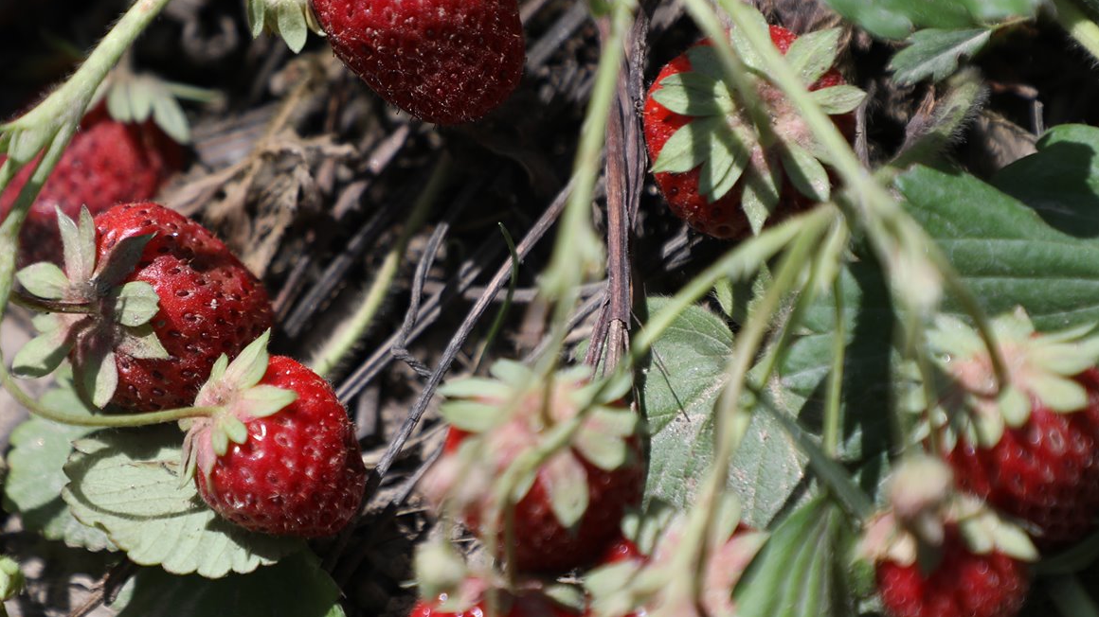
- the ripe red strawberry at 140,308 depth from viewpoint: 24.6 cm
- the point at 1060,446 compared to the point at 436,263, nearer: the point at 1060,446
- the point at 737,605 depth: 20.9 cm
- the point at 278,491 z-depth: 23.9 cm
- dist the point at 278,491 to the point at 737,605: 6.9 cm
